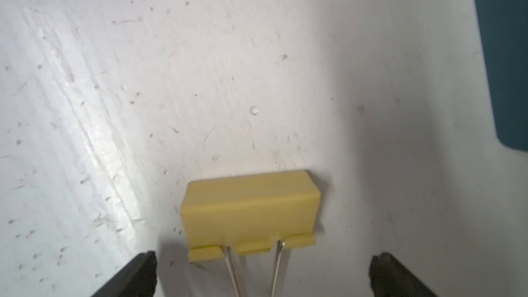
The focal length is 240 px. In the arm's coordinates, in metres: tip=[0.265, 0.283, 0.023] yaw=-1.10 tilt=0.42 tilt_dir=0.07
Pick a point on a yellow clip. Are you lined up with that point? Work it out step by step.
Yellow clip: pixel (249, 212)
Spot straight below the gripper: (258, 248)
Gap right in the picture ≈ -0.006 m
Gap up in the picture ≈ 0.023 m
Picture right, in the arm's axes = (cos(yaw), sin(yaw)) = (cos(-1.10), sin(-1.10)) = (0.454, -0.891)
Picture up, in the arm's axes = (-sin(yaw), cos(yaw)) = (0.891, 0.454)
Move = gap right × picture right + gap up × picture up = -0.006 × (0.454, -0.891) + 0.023 × (0.891, 0.454) = (0.018, 0.016) m
New position = tip + move = (0.265, 0.283) + (0.018, 0.016) = (0.283, 0.299) m
Distance to move = √(0.018² + 0.016²) = 0.024 m
Lined up (within 0.02 m)? 0.024 ≥ 0.02, so no
